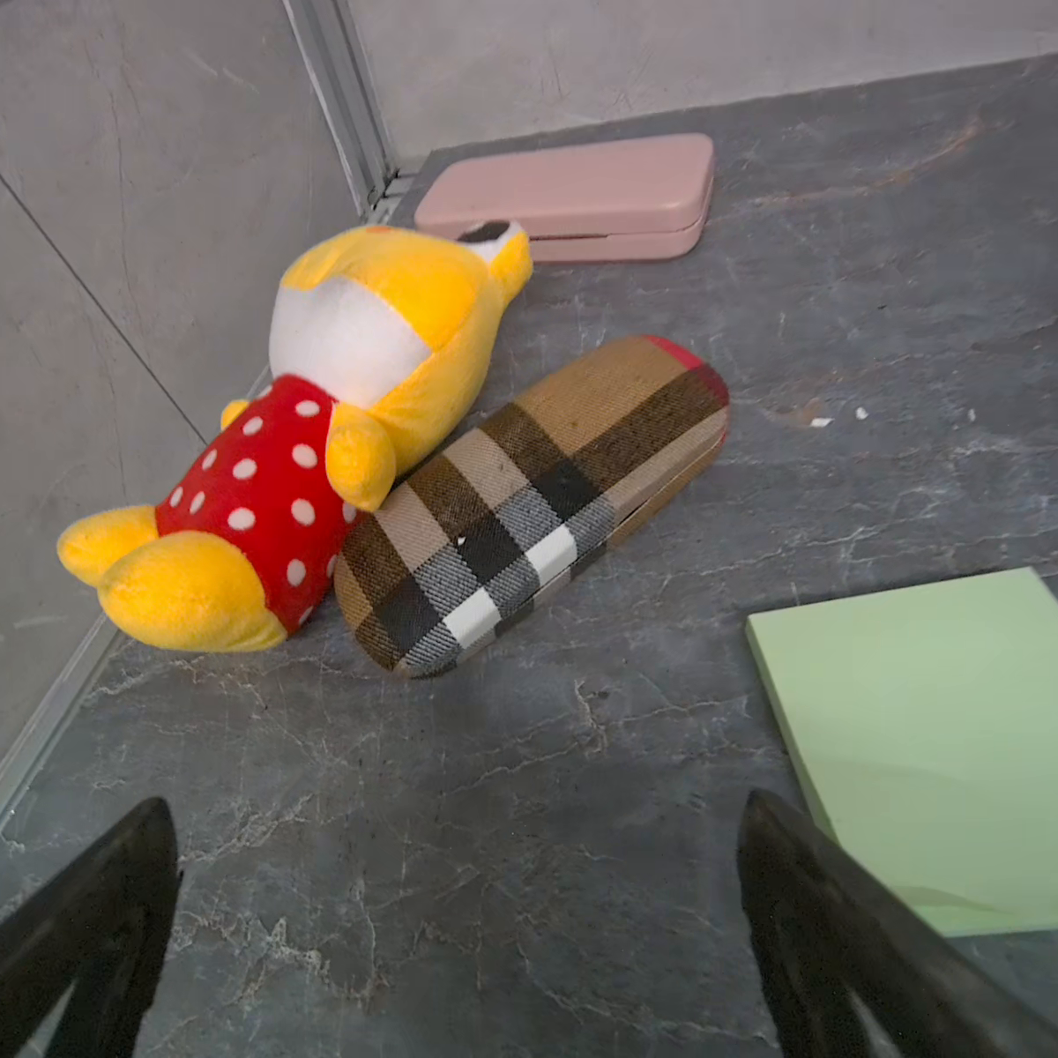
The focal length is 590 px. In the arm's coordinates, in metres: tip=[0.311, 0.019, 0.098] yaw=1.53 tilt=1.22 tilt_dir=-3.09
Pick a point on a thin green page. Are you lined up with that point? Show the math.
Thin green page: at (989, 773)
Going straight down, the gripper lands at: (532, 933)
Error right in the image ≈ 0.115 m
Error up in the image ≈ 0.024 m
Image right, in the arm's axes = (cos(yaw), sin(yaw)) = (cos(1.53), sin(1.53)) = (0.041, 0.999)
Image up, in the arm's axes = (-sin(yaw), cos(yaw)) = (-0.999, 0.041)
Move = error right × image right + error up × image up = 0.115 × (0.041, 0.999) + 0.024 × (-0.999, 0.041) = (-0.019, 0.116) m
Target = tip + move = (0.311, 0.019) + (-0.019, 0.116) = (0.292, 0.135) m
Distance to move = √((-0.019)² + 0.116²) = 0.118 m
Lined up (within 0.02 m)? 0.118 ≥ 0.02, so no
